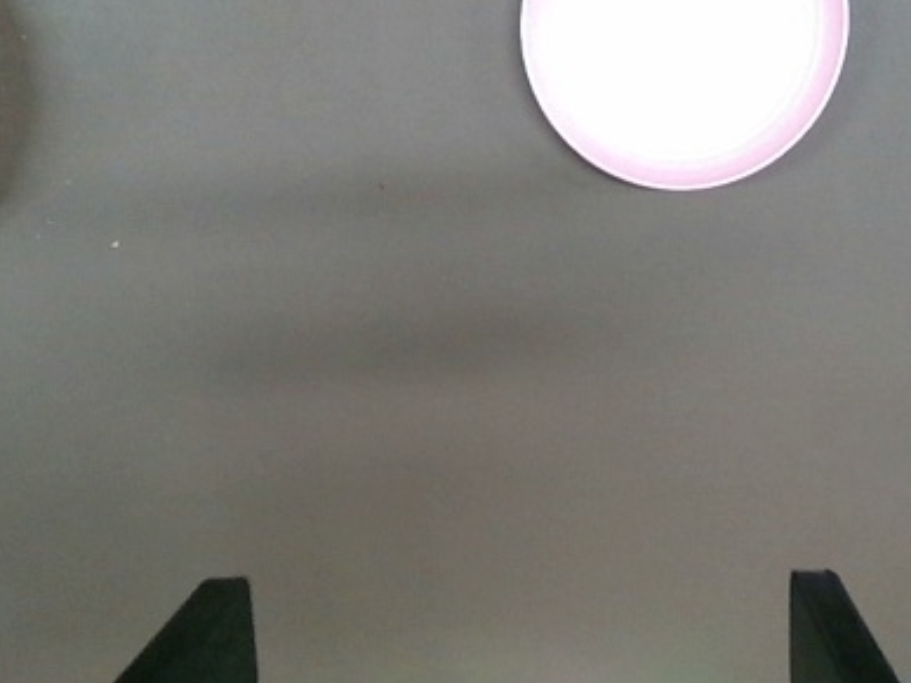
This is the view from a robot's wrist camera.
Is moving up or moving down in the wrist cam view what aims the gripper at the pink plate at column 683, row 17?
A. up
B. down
A.

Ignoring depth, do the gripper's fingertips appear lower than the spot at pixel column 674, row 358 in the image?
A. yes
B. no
A.

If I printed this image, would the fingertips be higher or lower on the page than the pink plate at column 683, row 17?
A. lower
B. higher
A.

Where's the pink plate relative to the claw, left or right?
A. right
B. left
A.

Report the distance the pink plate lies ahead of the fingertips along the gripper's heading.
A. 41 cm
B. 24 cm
A.

